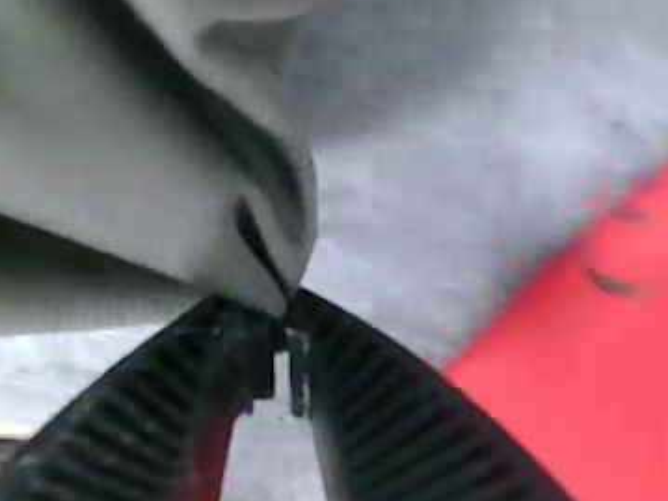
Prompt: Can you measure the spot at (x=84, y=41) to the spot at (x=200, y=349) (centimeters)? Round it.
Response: 6

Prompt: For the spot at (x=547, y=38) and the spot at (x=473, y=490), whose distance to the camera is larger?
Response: spot at (x=547, y=38)

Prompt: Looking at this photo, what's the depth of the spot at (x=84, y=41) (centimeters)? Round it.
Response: 14

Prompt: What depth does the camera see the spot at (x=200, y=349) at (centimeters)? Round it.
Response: 12

